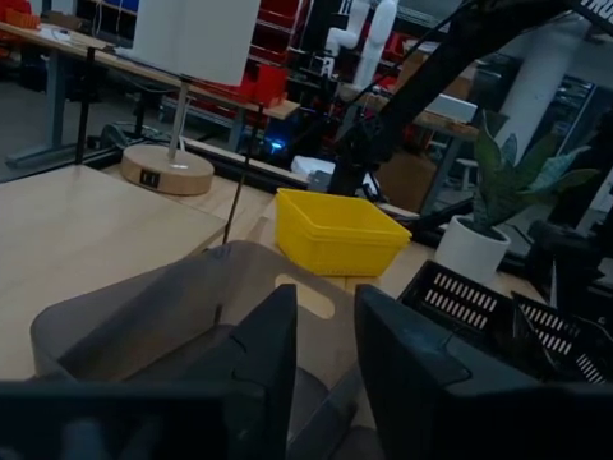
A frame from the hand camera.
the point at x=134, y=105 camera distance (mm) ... 3594
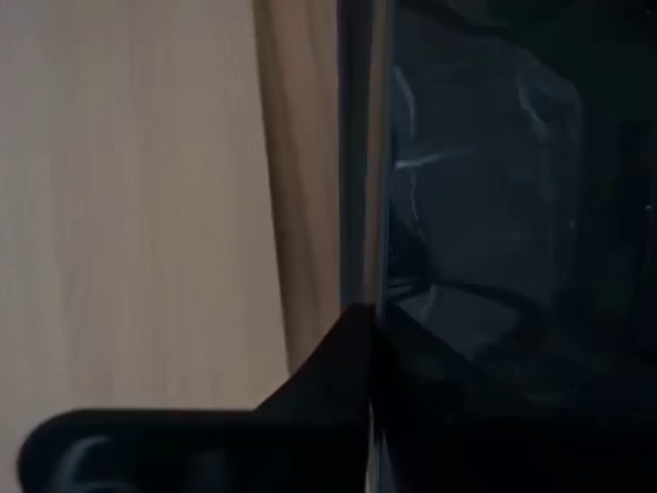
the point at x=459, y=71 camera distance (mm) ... 260
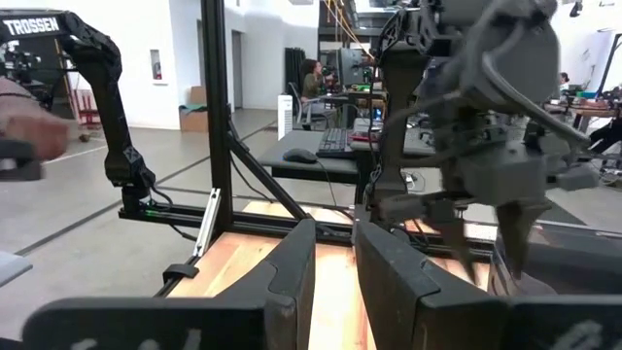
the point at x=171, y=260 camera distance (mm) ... 1979
